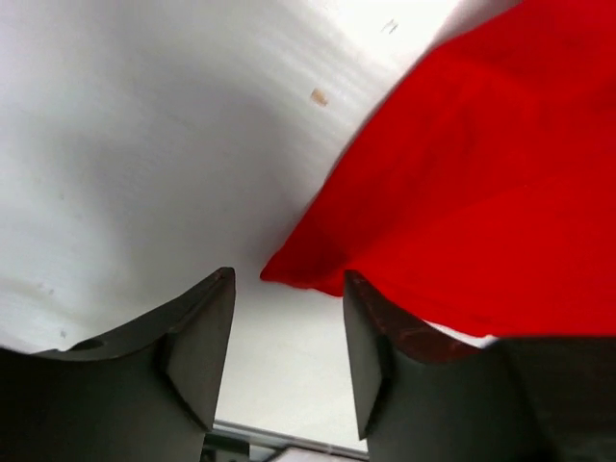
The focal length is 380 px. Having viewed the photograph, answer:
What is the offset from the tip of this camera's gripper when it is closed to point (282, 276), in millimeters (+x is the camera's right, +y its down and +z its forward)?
(-3, 2, 21)

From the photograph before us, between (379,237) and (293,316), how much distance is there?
0.203ft

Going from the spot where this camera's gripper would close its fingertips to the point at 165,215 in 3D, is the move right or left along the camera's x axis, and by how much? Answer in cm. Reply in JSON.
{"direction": "left", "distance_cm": 4.7}

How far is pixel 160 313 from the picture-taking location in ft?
0.32

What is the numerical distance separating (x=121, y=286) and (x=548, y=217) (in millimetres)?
190

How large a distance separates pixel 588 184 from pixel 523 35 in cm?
7.6

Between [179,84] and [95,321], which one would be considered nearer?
[179,84]

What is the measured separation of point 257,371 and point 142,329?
0.472 ft

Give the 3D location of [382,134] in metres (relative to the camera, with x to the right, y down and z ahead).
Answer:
(0.029, -0.035, 0.132)

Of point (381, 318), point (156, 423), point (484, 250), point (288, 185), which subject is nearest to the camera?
point (156, 423)

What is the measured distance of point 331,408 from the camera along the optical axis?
25.3 centimetres

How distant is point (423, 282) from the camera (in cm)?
18.2

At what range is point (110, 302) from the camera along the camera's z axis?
173mm

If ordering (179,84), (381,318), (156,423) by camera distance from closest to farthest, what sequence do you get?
(156,423)
(381,318)
(179,84)

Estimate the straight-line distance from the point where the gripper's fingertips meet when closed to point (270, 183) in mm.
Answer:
37

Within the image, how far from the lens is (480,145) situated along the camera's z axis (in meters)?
0.14

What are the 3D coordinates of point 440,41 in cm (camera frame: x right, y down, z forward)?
(4.3, -5.9, 11.5)

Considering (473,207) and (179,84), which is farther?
(473,207)

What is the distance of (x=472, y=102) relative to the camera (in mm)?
128

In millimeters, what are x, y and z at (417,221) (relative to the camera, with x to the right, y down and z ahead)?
(49, -5, 158)

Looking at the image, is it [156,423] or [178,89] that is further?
[178,89]

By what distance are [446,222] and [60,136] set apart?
14.8cm

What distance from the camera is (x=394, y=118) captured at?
0.13 m

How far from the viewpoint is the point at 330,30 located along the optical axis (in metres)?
0.11

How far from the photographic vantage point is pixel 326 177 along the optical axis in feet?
0.47

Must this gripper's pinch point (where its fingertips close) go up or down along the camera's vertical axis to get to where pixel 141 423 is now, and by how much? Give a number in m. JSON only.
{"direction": "down", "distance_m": 0.017}

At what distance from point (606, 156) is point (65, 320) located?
24.4 centimetres
